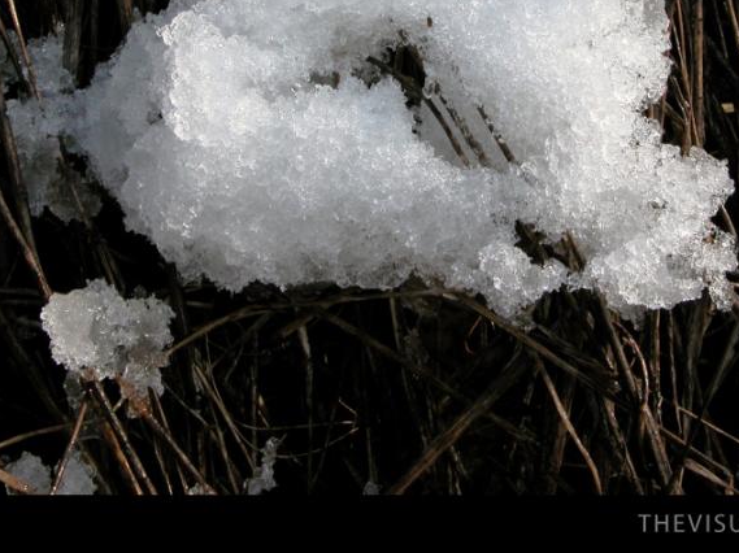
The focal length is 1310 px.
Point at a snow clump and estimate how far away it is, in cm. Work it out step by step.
Pixel: (417, 131)
Edge pixels: (95, 79), (724, 168)
Apparent size = sqrt((724 - 95)^2 + (168 - 79)^2) = 635 px
Real size ≈ 12.1 cm
Depth = focal length * real size / apparent size = 1310 * 12.1 / 635 = 25.0 cm
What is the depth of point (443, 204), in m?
0.25
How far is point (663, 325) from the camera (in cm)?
26.8
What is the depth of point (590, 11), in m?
0.25
